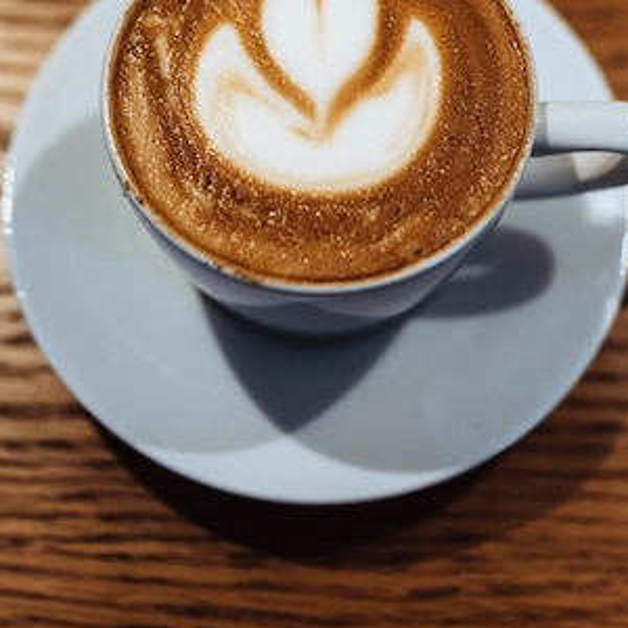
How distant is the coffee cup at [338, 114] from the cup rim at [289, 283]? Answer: roughly 4.6cm
